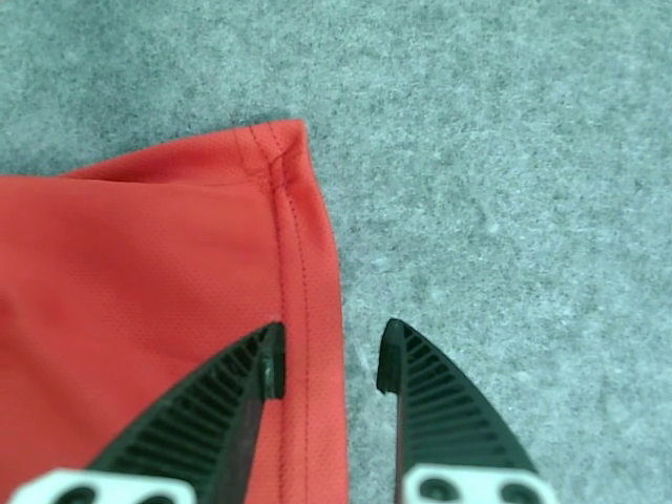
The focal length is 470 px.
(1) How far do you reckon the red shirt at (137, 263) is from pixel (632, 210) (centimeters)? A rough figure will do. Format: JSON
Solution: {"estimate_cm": 17}
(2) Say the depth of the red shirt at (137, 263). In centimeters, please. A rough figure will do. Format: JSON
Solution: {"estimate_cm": 15}
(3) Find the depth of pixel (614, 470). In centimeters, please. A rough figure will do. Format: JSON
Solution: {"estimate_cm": 15}
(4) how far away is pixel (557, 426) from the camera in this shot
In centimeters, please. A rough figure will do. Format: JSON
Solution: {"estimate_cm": 16}
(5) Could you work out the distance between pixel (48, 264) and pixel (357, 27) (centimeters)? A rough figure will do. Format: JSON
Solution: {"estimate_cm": 14}
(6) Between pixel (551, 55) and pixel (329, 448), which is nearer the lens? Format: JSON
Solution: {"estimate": "pixel (329, 448)"}
